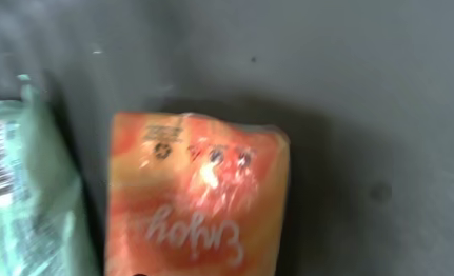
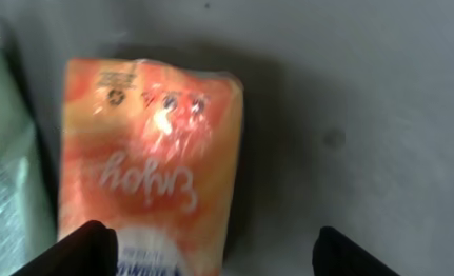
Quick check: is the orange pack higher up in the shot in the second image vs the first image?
Yes.
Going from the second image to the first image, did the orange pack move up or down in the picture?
Down.
